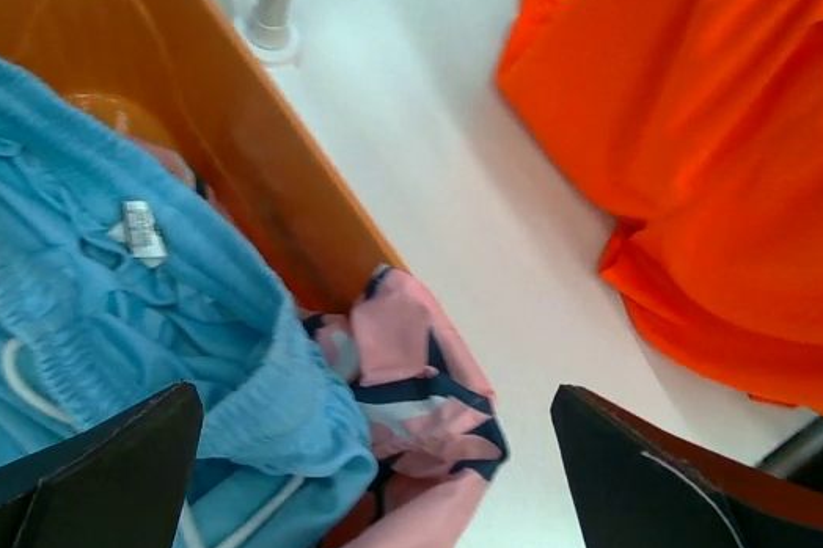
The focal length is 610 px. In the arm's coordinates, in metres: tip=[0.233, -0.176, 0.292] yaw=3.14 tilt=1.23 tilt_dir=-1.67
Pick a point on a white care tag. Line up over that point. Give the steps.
White care tag: at (137, 231)
Spot straight below the gripper: (301, 461)
Error right in the image ≈ -0.089 m
Error up in the image ≈ 0.123 m
Image right, in the arm's axes = (cos(yaw), sin(yaw)) = (cos(3.14), sin(3.14)) = (-1.000, 0.002)
Image up, in the arm's axes = (-sin(yaw), cos(yaw)) = (-0.002, -1.000)
Move = error right × image right + error up × image up = -0.089 × (-1.000, 0.002) + 0.123 × (-0.002, -1.000) = (0.089, -0.123) m
Goal = tip + move = (0.233, -0.176) + (0.089, -0.123) = (0.322, -0.299) m
Length of the move = √(0.089² + (-0.123)²) = 0.152 m
Lined up to begin with (within 0.02 m)? 0.152 ≥ 0.02, so no
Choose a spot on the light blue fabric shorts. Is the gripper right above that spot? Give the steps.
Light blue fabric shorts: at (25, 300)
Spot straight below the gripper: (301, 461)
Error right in the image ≈ -0.125 m
Error up in the image ≈ 0.066 m
Image right, in the arm's axes = (cos(yaw), sin(yaw)) = (cos(3.14), sin(3.14)) = (-1.000, 0.002)
Image up, in the arm's axes = (-sin(yaw), cos(yaw)) = (-0.002, -1.000)
Move = error right × image right + error up × image up = -0.125 × (-1.000, 0.002) + 0.066 × (-0.002, -1.000) = (0.125, -0.066) m
Goal = tip + move = (0.233, -0.176) + (0.125, -0.066) = (0.358, -0.242) m
Length of the move = √(0.125² + (-0.066)²) = 0.141 m
Lined up (within 0.02 m)? 0.141 ≥ 0.02, so no
